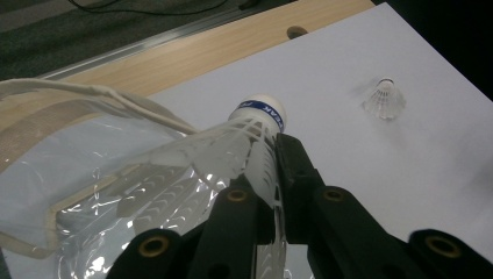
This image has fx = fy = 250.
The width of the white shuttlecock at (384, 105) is 6 centimeters.
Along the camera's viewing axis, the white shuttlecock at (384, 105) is 45 centimeters out.
